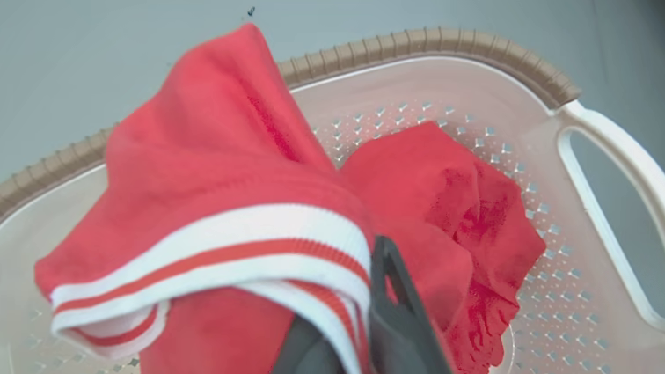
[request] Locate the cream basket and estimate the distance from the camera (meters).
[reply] column 425, row 38, 0.191 meters
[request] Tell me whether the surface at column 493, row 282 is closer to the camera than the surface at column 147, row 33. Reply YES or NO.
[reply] YES
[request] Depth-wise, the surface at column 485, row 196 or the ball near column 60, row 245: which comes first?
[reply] Not visible
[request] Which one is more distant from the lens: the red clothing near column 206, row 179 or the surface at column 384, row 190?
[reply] The surface at column 384, row 190
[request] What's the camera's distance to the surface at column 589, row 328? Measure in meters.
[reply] About 0.206 meters
